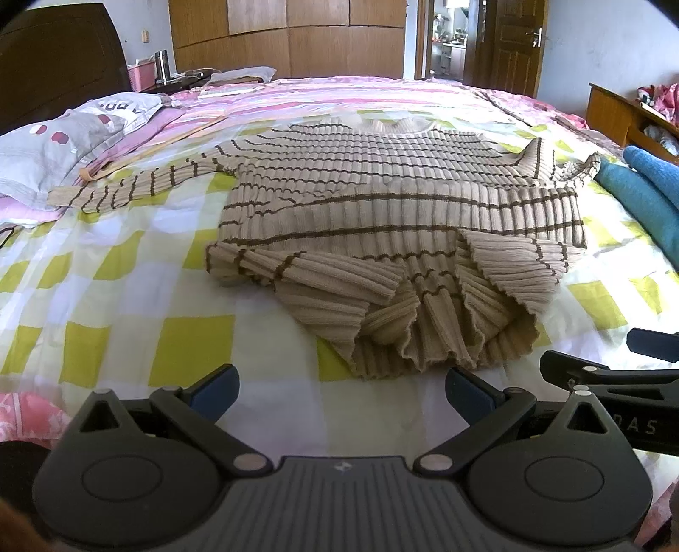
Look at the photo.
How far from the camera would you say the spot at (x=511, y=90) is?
About 213.5 cm.
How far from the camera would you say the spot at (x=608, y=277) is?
About 24.3 cm.
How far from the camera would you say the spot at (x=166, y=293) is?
About 22.7 cm.
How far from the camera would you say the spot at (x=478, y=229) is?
About 25.3 cm.
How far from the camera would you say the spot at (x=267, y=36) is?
About 163.3 cm.
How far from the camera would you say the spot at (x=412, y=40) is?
About 195.7 cm.
